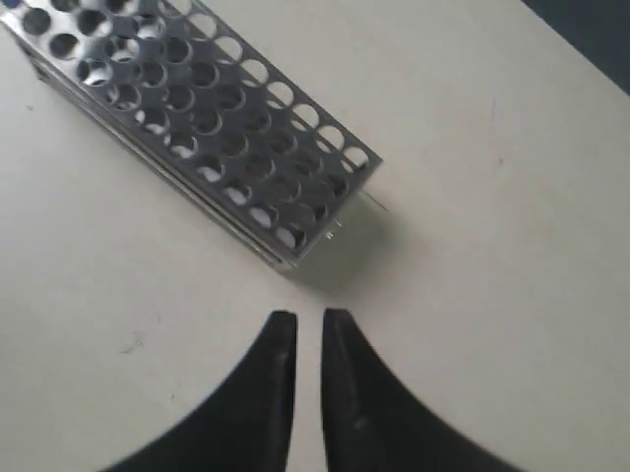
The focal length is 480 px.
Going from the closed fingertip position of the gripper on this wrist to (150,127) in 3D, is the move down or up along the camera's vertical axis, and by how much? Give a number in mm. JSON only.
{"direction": "up", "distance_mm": 93}

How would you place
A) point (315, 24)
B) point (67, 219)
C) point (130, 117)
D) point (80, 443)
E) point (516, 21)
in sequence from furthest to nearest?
point (516, 21) → point (315, 24) → point (67, 219) → point (80, 443) → point (130, 117)

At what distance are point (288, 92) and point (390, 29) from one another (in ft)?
0.641

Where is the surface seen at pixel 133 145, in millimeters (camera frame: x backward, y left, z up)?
(-381, 141, 55)

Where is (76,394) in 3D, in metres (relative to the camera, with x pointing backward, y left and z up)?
(-0.373, 0.181, -0.137)

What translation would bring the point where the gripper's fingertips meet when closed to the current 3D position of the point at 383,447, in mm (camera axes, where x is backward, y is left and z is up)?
(56, -10, 1)

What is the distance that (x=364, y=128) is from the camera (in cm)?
47.6

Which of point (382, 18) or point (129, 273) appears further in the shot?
point (382, 18)

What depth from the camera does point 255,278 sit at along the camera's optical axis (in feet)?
1.382

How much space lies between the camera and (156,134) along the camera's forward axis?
34.0 centimetres

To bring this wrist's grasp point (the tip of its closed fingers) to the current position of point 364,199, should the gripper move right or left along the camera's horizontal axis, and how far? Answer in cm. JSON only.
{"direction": "right", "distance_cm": 4.9}

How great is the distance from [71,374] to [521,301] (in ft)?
1.327

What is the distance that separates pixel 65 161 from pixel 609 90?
57.3 cm

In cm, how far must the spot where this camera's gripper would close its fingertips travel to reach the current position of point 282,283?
30.9

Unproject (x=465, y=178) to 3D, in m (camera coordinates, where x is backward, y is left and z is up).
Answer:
(-0.491, -0.153, 0.037)

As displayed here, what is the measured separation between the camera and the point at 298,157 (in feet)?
1.187

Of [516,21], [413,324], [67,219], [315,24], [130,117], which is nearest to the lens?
[130,117]

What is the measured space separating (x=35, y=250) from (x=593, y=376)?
1.704 feet

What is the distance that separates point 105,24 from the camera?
0.348 m

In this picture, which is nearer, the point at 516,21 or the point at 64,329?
the point at 64,329

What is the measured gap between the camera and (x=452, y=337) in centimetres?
45.5

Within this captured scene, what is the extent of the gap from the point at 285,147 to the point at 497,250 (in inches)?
9.90

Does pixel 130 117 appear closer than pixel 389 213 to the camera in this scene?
Yes

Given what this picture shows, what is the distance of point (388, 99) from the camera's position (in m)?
0.488

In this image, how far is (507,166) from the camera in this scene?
1.660ft

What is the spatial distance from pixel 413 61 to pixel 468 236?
0.617ft

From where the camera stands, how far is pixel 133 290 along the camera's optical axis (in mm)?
396
